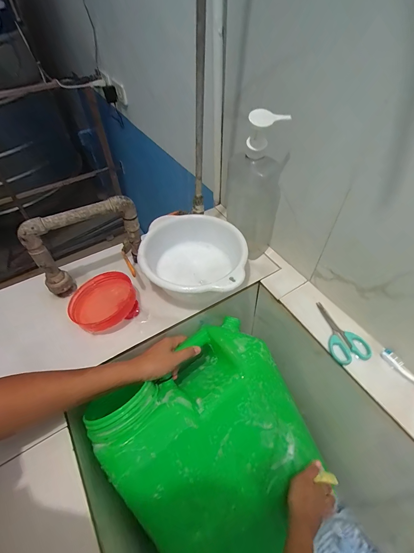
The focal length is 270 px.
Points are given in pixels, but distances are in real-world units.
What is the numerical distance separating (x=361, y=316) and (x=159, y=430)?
0.39 meters

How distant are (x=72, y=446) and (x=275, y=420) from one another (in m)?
0.32

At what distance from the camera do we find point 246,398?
0.45m

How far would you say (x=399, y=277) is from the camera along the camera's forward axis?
0.39 m

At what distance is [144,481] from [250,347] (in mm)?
250

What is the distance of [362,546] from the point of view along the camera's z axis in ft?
1.92

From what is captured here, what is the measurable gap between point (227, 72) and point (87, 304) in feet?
1.77

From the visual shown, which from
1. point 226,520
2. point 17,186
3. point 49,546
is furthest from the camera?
point 17,186

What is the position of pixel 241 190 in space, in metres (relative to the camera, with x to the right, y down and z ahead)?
(0.070, -0.175, 0.556)

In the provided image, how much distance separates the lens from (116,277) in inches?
21.69

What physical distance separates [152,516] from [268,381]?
0.26 m

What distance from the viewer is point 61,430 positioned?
39.4cm

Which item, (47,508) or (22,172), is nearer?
(47,508)

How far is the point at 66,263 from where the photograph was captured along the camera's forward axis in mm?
613

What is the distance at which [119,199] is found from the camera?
1.579 feet

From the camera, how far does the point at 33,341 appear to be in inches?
19.43

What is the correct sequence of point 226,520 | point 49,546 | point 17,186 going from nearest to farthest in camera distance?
point 49,546, point 226,520, point 17,186

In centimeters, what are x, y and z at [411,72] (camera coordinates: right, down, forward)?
(22.6, -22.4, 29.8)

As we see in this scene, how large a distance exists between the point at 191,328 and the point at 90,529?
0.31 metres

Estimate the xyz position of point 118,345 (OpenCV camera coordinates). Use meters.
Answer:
(-0.156, 0.121, 0.477)

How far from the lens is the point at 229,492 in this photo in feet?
1.37

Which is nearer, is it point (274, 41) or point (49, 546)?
point (49, 546)

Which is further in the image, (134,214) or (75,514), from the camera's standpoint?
(134,214)
